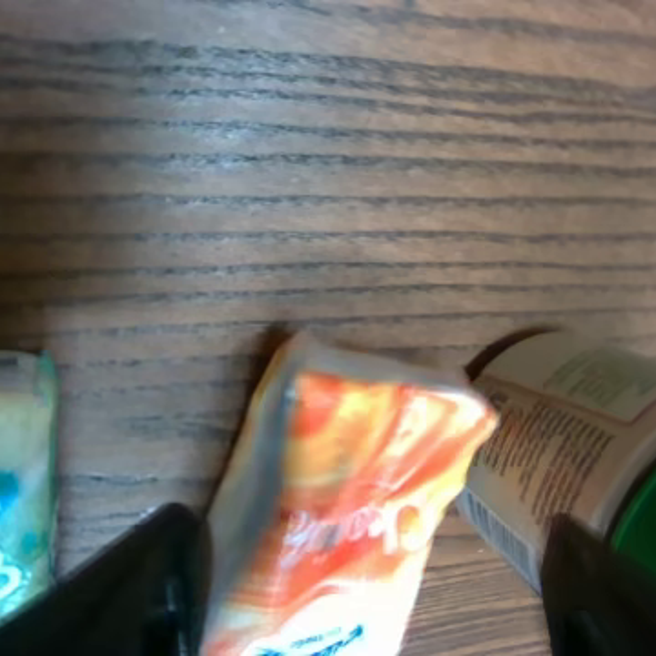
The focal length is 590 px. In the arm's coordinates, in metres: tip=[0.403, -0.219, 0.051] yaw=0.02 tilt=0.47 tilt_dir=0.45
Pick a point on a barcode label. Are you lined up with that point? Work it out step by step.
Barcode label: pixel (491, 527)
Spot straight below the gripper: (307, 462)
Offset right in the image: about 0.048 m
Offset up in the image: about -0.029 m
Image right, in the arm's axes = (cos(yaw), sin(yaw)) = (cos(0.02), sin(0.02)) = (1.000, 0.020)
Image up, in the arm's axes = (-sin(yaw), cos(yaw)) = (-0.020, 1.000)
Move = offset right * image right + offset up * image up = 0.048 * (1.000, 0.020) + (-0.029) * (-0.020, 1.000) = (0.049, -0.028) m
New position = tip + move = (0.403, -0.219) + (0.049, -0.028) = (0.452, -0.247) m
Distance to move = sqrt(0.049^2 + (-0.028)^2) = 0.056 m
Lined up (within 0.02 m)? 0.056 >= 0.02, so no
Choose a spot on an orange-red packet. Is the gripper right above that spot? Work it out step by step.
Orange-red packet: pixel (365, 429)
Spot straight below the gripper: (307, 462)
Offset right in the image: about 0.014 m
Offset up in the image: about 0.005 m
Image right, in the arm's axes = (cos(yaw), sin(yaw)) = (cos(0.02), sin(0.02)) = (1.000, 0.020)
Image up, in the arm's axes = (-sin(yaw), cos(yaw)) = (-0.020, 1.000)
Move = offset right * image right + offset up * image up = 0.014 * (1.000, 0.020) + 0.005 * (-0.020, 1.000) = (0.014, 0.005) m
New position = tip + move = (0.403, -0.219) + (0.014, 0.005) = (0.417, -0.214) m
Distance to move = sqrt(0.014^2 + 0.005^2) = 0.015 m
Lined up (within 0.02 m)? 0.015 < 0.02, so yes
